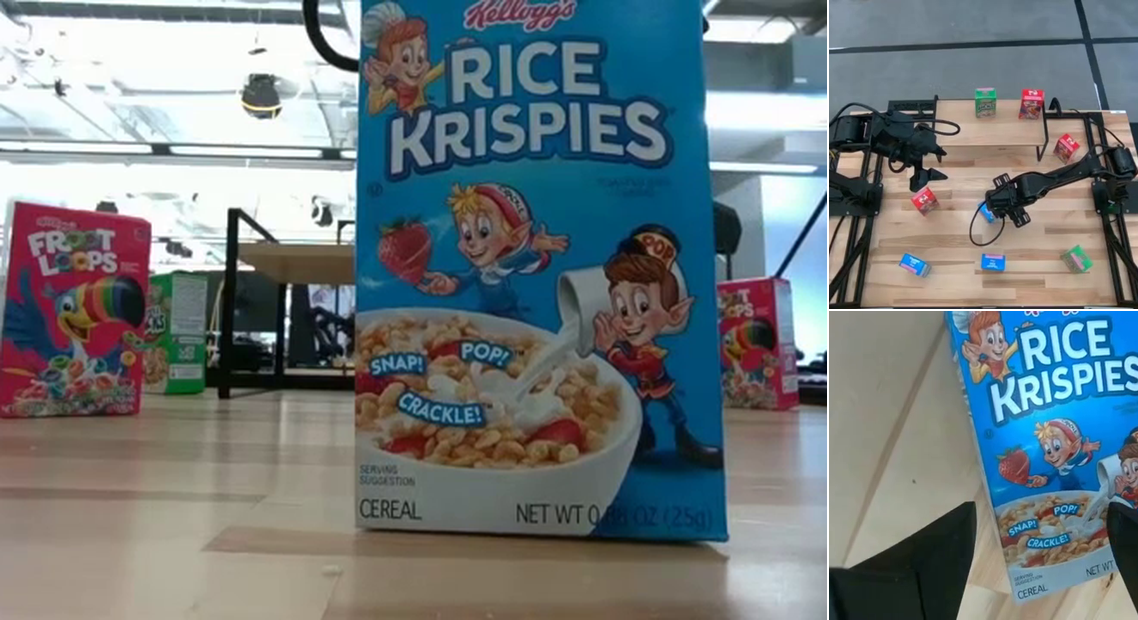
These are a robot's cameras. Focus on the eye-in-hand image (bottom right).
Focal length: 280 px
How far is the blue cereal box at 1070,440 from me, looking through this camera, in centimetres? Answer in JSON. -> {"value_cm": 10.0}
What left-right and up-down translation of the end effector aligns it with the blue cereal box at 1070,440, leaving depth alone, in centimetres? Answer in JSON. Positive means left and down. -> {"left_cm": -0.9, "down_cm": -3.0}
